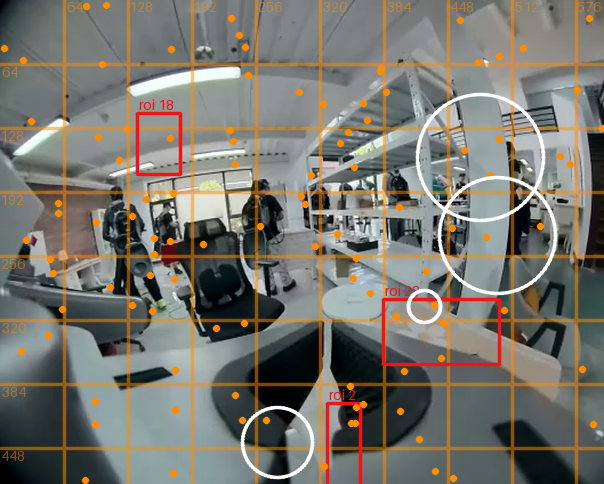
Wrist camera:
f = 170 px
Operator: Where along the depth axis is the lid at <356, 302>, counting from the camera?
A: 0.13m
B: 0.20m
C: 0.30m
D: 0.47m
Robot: C: 0.30m
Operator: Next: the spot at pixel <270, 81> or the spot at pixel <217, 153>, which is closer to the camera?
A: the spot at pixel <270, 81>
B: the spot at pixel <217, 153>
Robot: A: the spot at pixel <270, 81>
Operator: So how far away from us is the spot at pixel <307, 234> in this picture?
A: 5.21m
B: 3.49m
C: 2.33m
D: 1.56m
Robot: C: 2.33m
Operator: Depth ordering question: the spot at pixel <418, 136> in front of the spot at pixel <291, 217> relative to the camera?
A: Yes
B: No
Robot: A: Yes
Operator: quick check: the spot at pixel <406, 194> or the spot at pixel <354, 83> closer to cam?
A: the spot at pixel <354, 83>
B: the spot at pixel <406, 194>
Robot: A: the spot at pixel <354, 83>
